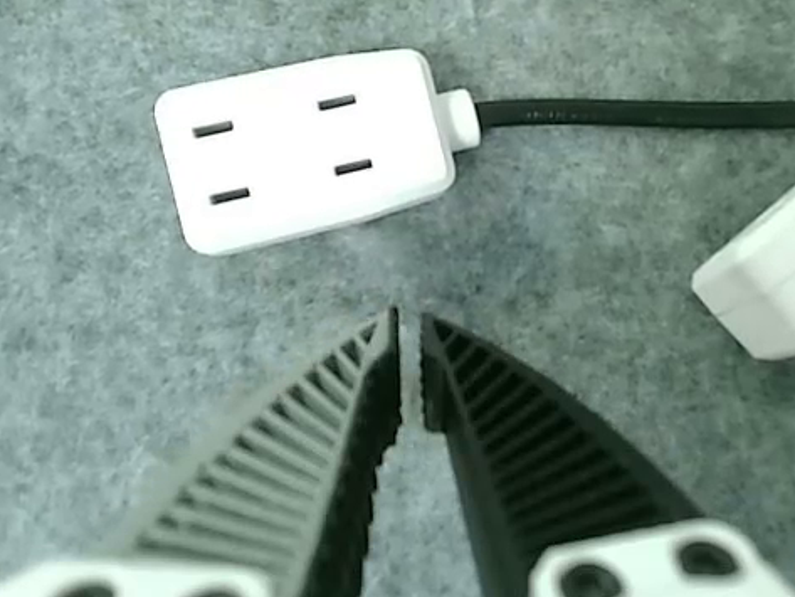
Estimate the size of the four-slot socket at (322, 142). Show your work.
Real span ≈ 5.6 cm
Opposite edges: (170, 178), (474, 108)
Span in the image = √((474 − 170)² + (178 − 108)²) = 312 px
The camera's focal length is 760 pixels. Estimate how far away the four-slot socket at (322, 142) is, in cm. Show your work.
Depth = focal length × real span / span in the image = 760 × 5.6 / 312 = 13.6 cm
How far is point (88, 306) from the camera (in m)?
0.16
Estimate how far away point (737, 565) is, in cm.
7.4
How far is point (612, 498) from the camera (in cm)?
8.5
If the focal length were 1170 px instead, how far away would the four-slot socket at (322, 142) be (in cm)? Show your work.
Depth = focal length × real span / span in the image = 1170 × 5.6 / 312 = 21.0 cm
